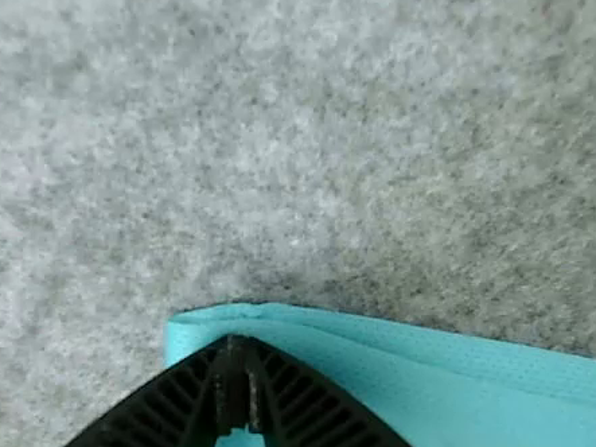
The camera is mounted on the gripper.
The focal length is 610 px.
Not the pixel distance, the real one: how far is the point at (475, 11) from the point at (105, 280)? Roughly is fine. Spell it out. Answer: eighty millimetres
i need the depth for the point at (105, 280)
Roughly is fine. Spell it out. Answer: one hundred twelve millimetres
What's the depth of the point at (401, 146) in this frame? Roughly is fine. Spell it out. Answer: one hundred eleven millimetres
